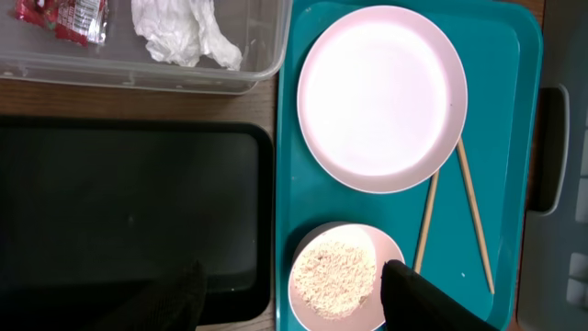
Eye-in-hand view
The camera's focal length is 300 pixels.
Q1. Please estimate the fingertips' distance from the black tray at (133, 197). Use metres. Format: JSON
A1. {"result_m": 0.244}

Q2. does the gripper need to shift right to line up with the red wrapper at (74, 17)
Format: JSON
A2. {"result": false}

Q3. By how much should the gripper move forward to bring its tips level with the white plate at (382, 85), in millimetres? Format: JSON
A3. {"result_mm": 253}

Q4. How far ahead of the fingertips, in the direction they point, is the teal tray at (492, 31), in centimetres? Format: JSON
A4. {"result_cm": 30.5}

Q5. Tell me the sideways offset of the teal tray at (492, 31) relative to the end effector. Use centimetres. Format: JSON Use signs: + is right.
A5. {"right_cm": 22.8}

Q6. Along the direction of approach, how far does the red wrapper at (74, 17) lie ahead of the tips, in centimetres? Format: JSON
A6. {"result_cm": 19.9}

